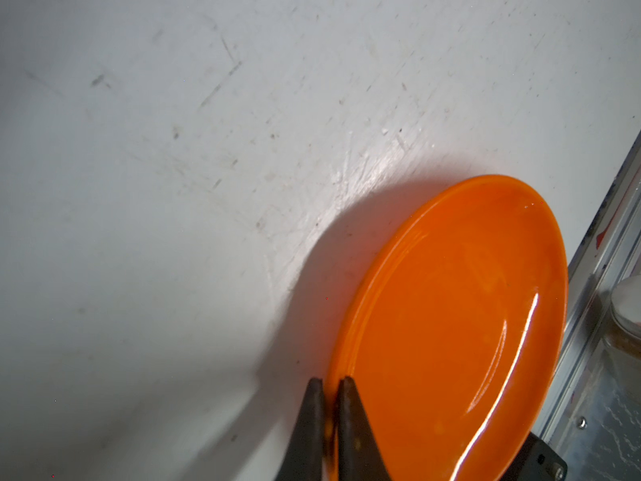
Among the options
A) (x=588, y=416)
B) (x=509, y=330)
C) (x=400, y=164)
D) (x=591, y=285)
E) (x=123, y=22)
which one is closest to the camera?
(x=123, y=22)

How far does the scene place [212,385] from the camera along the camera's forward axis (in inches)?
3.52

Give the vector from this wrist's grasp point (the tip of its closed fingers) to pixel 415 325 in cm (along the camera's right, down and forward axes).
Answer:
(3.8, -1.5, 2.0)

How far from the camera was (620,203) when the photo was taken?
20.8 centimetres

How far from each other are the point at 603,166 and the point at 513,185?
13.3 centimetres

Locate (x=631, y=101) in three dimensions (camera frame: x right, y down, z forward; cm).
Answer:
(21.8, -9.1, 18.0)

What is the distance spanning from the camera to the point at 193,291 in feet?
0.265

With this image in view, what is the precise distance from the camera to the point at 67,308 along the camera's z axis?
69 mm

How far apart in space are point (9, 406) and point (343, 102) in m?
0.118

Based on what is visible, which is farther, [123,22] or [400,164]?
[400,164]

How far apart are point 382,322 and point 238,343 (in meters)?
0.054

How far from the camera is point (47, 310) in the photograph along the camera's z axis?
0.222 feet

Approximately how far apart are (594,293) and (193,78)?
29.1cm

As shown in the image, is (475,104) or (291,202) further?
(475,104)

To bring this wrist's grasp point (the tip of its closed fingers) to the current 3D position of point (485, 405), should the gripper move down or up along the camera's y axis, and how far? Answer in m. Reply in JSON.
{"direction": "down", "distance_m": 0.039}

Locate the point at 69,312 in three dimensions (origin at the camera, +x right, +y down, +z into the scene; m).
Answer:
(-0.062, 0.017, 0.070)

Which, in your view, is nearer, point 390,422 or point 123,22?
point 123,22

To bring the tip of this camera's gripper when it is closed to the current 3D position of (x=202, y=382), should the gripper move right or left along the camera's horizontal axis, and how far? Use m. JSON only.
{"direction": "left", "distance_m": 0.040}

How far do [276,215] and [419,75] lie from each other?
0.075 meters

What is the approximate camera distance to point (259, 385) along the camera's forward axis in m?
0.097

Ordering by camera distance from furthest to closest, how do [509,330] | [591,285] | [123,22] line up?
[591,285], [509,330], [123,22]

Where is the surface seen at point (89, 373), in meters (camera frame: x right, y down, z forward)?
(-0.061, 0.033, 0.074)

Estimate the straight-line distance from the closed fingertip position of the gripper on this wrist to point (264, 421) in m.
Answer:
0.026

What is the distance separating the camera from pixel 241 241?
0.084 metres

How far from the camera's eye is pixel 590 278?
0.199 metres

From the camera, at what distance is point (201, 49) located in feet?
0.233

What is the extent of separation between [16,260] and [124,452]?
58 mm
